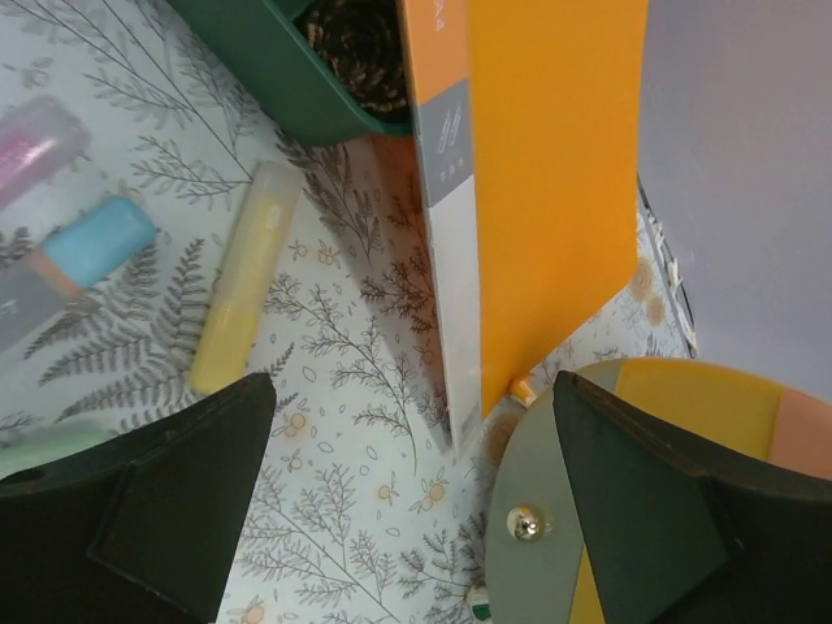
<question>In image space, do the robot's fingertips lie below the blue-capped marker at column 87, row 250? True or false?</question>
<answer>True</answer>
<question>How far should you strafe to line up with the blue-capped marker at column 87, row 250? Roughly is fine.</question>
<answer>Left: 13 cm</answer>
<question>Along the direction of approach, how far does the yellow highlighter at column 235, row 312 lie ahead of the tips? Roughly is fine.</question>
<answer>8 cm</answer>
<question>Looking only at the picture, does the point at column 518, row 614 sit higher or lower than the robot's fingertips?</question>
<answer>Lower</answer>
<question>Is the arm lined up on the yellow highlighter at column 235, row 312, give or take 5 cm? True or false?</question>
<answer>False</answer>
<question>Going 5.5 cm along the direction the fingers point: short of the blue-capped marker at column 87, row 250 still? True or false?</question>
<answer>True</answer>
